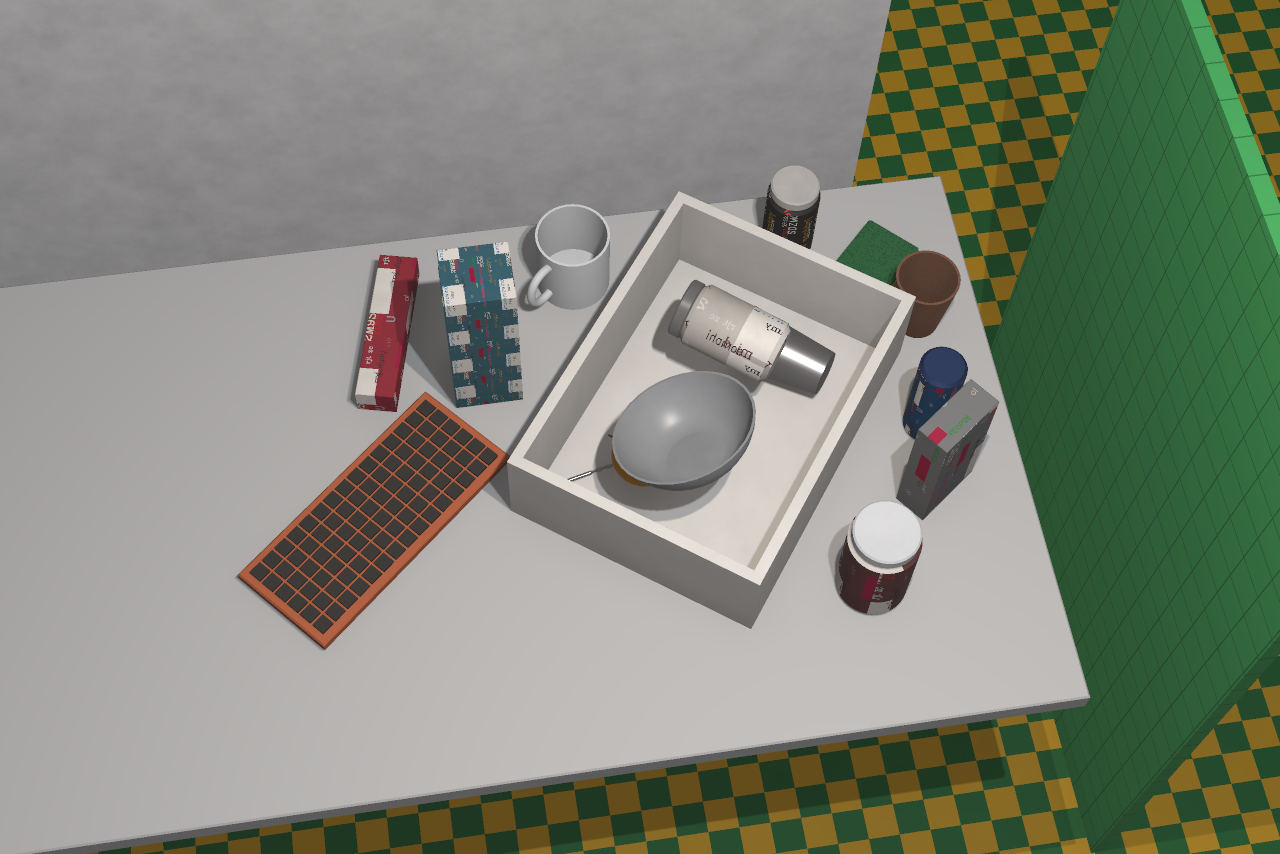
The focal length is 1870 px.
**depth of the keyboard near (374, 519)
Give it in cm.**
~207 cm

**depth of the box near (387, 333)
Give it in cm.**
~216 cm

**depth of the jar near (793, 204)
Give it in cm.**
~216 cm

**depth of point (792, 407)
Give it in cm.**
~216 cm

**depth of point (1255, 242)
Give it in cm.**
~183 cm

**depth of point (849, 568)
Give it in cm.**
~198 cm

